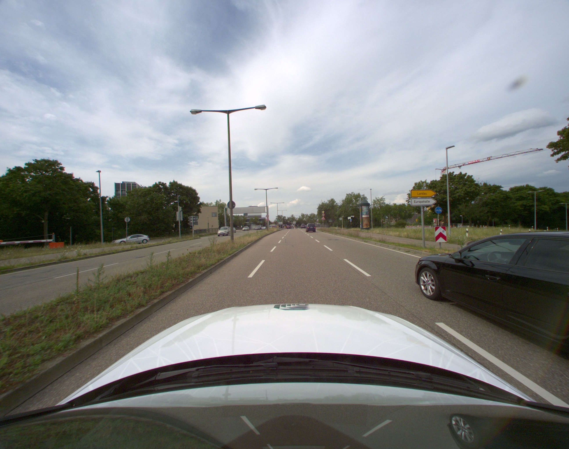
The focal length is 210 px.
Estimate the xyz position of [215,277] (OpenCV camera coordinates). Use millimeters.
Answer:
(-2117, 1571, 6196)

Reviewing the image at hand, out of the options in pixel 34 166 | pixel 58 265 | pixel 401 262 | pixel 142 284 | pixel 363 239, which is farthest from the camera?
pixel 34 166

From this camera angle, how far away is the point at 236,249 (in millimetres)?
11853

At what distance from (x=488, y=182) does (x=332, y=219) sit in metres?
46.6

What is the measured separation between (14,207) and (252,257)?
35118 millimetres

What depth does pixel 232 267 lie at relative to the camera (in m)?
7.88

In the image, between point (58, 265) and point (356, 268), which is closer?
point (356, 268)

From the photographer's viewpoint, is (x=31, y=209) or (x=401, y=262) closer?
(x=401, y=262)

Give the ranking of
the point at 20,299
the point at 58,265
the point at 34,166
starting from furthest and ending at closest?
the point at 34,166, the point at 58,265, the point at 20,299

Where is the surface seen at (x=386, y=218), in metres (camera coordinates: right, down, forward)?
(25.47, -1.34, 55.11)

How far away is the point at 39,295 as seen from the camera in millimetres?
5252

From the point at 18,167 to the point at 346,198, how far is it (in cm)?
6157

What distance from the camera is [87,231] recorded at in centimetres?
3445

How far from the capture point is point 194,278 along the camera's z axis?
5652 mm

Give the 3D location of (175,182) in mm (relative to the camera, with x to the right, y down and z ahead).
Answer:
(-26219, -9472, 49456)

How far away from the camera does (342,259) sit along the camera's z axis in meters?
9.07

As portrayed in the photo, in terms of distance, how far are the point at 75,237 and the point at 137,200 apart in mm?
10417

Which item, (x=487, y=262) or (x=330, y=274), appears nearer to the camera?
(x=487, y=262)

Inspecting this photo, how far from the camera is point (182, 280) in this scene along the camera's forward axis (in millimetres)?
5246

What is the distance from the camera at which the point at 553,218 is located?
7704 cm

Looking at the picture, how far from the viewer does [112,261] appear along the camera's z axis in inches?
461

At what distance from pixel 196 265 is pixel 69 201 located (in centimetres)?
3841

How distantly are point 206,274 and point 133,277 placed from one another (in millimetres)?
1842
